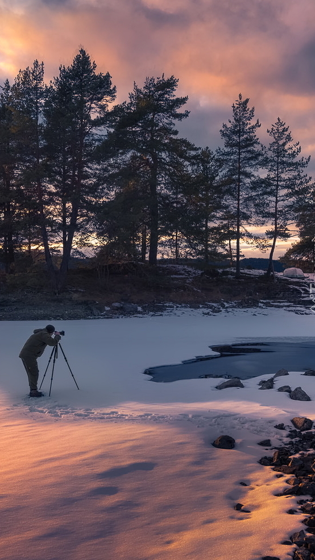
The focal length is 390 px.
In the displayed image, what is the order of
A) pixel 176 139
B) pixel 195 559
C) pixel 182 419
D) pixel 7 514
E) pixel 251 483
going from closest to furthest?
1. pixel 195 559
2. pixel 7 514
3. pixel 251 483
4. pixel 182 419
5. pixel 176 139

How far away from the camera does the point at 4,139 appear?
78.1 ft

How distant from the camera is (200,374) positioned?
12.0m

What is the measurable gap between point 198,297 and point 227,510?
23.3 m

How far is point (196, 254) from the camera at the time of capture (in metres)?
28.9

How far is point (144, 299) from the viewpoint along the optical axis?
25.7 meters

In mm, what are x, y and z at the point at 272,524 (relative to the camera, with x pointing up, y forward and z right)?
(-2347, 3858, 1101)

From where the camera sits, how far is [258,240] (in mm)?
35616

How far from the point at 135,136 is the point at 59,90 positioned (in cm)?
596

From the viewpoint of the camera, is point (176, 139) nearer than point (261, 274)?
Yes

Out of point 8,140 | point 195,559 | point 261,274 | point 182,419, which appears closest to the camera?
point 195,559

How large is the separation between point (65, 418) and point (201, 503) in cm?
387

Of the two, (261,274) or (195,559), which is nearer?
(195,559)

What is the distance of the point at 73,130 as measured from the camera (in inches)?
937

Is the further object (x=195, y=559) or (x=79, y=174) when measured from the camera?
(x=79, y=174)

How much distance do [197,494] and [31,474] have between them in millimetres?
2075

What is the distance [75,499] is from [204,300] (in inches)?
893

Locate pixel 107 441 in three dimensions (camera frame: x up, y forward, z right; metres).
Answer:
(-2.48, 6.12, -0.78)

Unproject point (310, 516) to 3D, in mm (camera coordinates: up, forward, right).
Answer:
(-2327, 3958, 1504)

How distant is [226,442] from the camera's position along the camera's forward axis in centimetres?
602

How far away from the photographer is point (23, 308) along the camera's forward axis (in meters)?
21.8

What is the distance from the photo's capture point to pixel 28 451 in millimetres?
5793

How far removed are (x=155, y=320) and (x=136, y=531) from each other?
687 inches
